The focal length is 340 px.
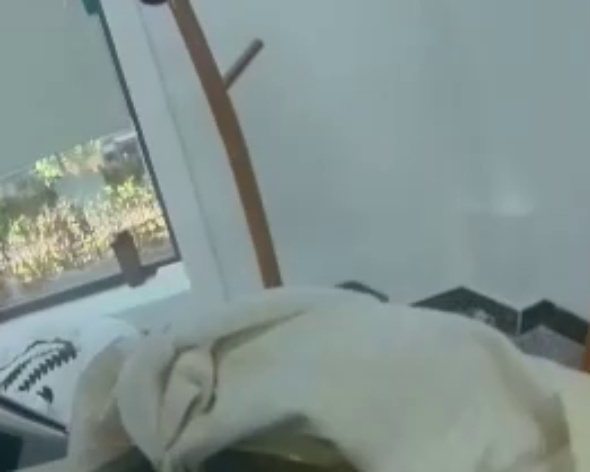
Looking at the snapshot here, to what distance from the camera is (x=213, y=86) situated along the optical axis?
48.1 centimetres

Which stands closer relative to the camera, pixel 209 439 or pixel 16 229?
pixel 209 439

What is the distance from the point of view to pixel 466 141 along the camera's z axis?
116.3 centimetres

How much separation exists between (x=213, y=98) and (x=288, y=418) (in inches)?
18.97

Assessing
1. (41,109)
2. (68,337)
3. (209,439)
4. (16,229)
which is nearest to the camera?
(209,439)

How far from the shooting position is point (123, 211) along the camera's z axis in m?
1.15

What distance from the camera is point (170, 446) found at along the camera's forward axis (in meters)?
0.08

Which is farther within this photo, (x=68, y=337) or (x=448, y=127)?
(x=448, y=127)

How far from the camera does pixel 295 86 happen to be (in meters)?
0.97

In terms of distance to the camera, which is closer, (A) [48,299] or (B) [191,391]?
(B) [191,391]

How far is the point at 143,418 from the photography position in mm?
83

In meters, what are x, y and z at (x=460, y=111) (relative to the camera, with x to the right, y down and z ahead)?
(0.554, -0.407, 1.143)

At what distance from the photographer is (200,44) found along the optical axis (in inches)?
18.31

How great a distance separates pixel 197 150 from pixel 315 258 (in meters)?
0.47

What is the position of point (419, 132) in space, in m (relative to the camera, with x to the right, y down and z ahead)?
(0.396, -0.324, 1.109)

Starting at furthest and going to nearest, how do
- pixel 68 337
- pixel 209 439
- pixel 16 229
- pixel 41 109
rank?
pixel 16 229 → pixel 41 109 → pixel 68 337 → pixel 209 439

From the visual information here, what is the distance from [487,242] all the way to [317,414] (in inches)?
50.12

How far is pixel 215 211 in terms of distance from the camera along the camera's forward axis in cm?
94.5

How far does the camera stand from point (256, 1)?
90.5 cm

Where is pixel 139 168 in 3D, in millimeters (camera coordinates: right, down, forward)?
(-544, -259, 1139)

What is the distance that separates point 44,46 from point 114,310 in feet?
3.05

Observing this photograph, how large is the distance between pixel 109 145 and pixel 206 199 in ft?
1.60

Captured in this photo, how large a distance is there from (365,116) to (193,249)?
2.104 feet
